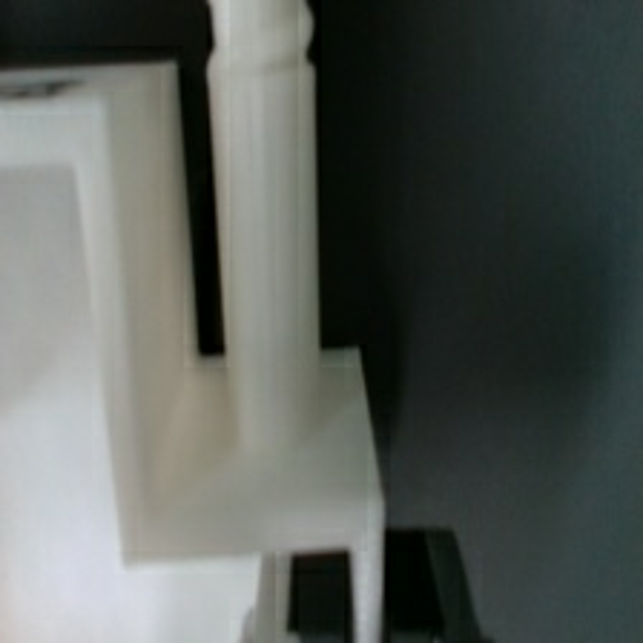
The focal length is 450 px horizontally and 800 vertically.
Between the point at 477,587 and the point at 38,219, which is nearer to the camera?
the point at 38,219

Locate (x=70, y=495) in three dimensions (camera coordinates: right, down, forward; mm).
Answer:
(-49, 19, 87)

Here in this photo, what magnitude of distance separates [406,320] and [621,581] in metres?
0.064

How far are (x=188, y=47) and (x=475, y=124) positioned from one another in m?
0.050

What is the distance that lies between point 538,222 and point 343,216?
36 millimetres

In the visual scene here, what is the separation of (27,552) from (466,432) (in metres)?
0.088

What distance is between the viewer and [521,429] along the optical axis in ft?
0.306

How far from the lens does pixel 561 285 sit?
0.087 m

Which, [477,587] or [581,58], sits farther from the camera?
[477,587]

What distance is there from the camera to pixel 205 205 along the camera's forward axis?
0.079 metres

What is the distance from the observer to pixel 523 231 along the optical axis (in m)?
0.085

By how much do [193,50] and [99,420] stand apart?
4.2 centimetres

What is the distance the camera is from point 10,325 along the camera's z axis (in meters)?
0.080

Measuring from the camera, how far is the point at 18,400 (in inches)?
3.26

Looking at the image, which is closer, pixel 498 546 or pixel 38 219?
pixel 38 219

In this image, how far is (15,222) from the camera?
76mm

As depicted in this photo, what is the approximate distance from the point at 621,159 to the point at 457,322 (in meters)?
0.033

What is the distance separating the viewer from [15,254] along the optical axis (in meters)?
0.077

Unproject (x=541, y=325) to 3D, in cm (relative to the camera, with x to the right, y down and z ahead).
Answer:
(4.2, 0.1, 8.9)

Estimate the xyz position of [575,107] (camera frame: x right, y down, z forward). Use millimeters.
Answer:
(44, -21, 81)

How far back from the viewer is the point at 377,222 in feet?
0.272
